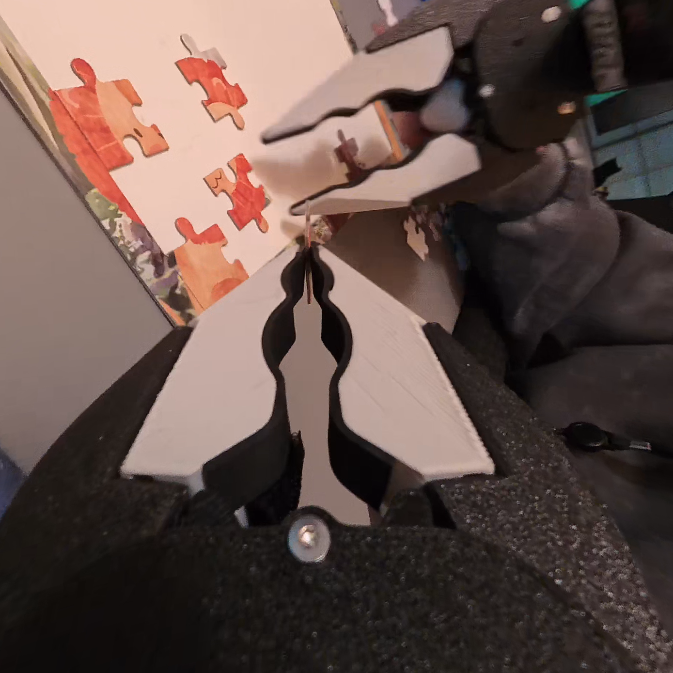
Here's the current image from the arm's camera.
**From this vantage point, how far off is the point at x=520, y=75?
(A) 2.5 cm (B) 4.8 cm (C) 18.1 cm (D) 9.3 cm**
(C)

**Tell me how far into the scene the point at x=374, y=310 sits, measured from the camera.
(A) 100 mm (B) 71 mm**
(A)

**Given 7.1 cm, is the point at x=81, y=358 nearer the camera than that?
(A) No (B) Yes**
(A)

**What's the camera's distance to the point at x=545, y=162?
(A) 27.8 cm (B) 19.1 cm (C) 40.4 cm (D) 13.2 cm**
(A)

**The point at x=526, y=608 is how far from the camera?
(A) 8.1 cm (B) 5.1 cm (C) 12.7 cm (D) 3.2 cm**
(B)

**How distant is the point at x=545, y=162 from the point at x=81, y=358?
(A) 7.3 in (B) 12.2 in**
(B)

